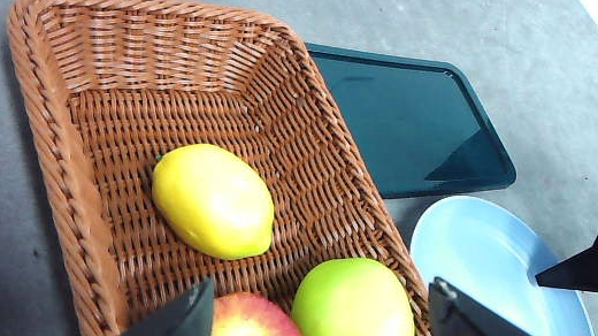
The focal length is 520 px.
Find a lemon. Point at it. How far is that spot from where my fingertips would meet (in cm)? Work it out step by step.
Where the fingertips would meet: pixel (326, 316), depth ≈ 12.3 cm
Lemon: pixel (212, 200), depth ≈ 28.5 cm
Ahead = object depth - fingertip depth = 28.5 - 12.3 = 16.2 cm
Right of the fingertips ≈ -6.1 cm
Down from the fingertips ≈ -2.4 cm
Straight-line distance = √(ahead² + right² + down²) = √(16.2² + (-6.1)² + (-2.4)²) = 17.5 cm
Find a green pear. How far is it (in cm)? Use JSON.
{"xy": [354, 329], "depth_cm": 26.2}
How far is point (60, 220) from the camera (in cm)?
23.5
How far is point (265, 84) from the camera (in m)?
0.398
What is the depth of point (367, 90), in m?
0.503
